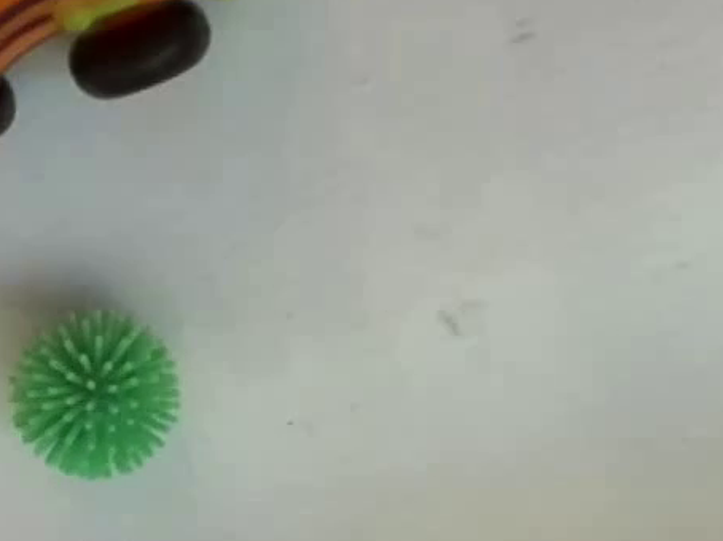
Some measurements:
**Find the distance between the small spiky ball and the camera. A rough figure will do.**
10 inches

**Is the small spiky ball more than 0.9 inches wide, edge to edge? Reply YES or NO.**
YES

